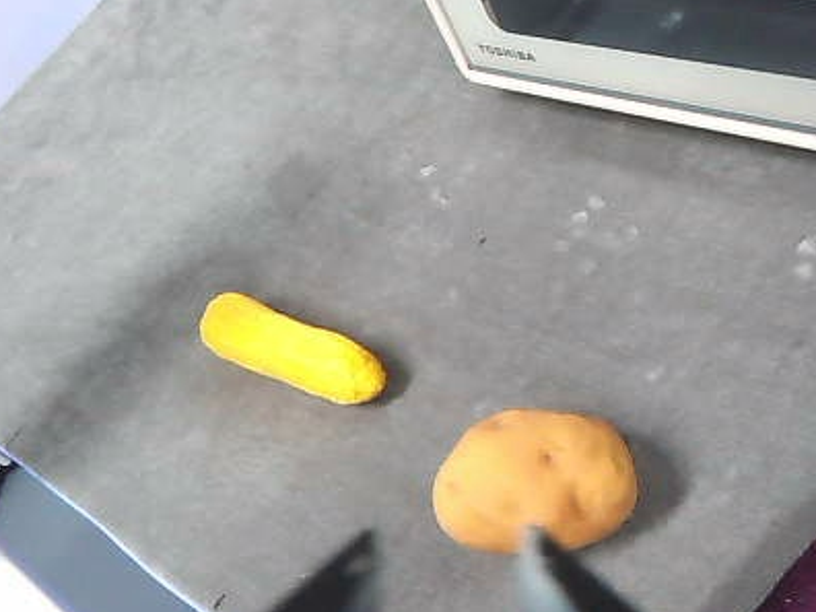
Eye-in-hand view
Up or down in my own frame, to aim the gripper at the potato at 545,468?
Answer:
down
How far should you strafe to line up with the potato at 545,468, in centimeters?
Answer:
right by 3.9
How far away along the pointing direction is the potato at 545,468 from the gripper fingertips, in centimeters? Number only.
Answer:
22.8
